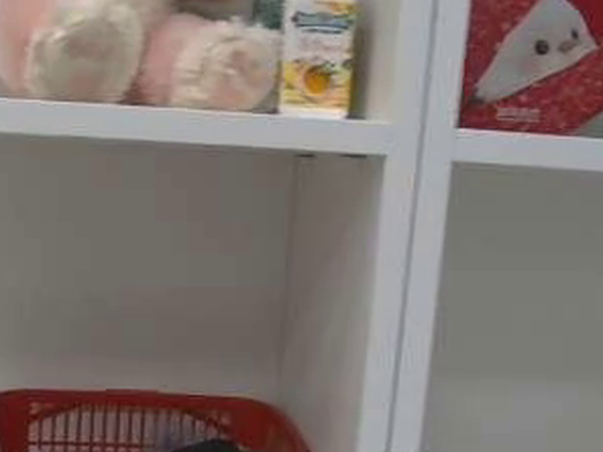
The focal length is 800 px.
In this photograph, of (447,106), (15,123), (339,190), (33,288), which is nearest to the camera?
(15,123)

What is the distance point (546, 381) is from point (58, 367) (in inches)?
17.43

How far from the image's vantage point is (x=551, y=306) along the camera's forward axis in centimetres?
75.4

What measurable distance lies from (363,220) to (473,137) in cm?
7.8

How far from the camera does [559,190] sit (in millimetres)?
744

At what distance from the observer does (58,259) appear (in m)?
0.65

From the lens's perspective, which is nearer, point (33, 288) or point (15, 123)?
point (15, 123)

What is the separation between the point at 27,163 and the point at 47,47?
0.814 ft

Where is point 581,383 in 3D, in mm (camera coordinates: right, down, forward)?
(254, 147, 768)

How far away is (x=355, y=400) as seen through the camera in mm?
483

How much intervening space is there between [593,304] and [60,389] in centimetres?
48.4

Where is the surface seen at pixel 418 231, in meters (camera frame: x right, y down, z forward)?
(0.064, 0.004, 0.467)

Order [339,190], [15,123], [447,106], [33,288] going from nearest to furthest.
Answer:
[15,123], [447,106], [339,190], [33,288]

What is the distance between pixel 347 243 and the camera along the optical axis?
522 millimetres

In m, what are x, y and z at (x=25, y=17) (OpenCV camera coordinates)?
(-0.153, -0.116, 0.434)

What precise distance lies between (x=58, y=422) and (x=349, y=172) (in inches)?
13.08

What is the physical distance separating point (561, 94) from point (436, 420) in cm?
29.9

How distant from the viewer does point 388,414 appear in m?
0.47

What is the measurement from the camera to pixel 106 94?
1.459 feet

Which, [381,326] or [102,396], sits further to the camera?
[102,396]

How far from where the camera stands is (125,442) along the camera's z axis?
2.173 ft

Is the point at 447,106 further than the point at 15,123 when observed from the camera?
Yes

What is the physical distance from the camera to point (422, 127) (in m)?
0.46
